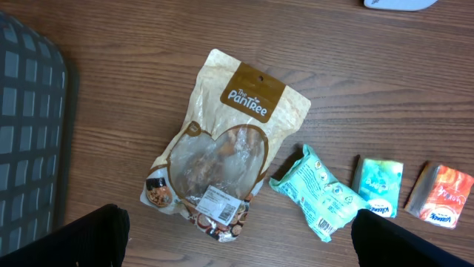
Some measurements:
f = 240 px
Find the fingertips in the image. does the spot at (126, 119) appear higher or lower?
The spot at (126, 119) is higher in the image.
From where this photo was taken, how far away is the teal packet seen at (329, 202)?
About 0.310 meters from the camera.
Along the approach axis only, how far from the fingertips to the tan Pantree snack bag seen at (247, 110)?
The tan Pantree snack bag is 0.216 meters ahead.
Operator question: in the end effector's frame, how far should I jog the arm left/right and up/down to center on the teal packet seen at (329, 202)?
It's 0.120 meters right and 0.144 meters down.
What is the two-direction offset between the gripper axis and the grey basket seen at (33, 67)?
It's 0.213 meters left and 0.025 meters up in the gripper's frame.
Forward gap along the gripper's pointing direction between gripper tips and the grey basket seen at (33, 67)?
Around 0.182 meters to go.
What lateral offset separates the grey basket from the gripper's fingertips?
For the grey basket: 0.213 meters left.
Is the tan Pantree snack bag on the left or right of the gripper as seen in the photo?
The tan Pantree snack bag? right.
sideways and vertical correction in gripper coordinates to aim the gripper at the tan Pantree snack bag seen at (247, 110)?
Shift 0.013 meters right and 0.036 meters down.
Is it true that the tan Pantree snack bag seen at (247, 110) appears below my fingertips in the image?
No.
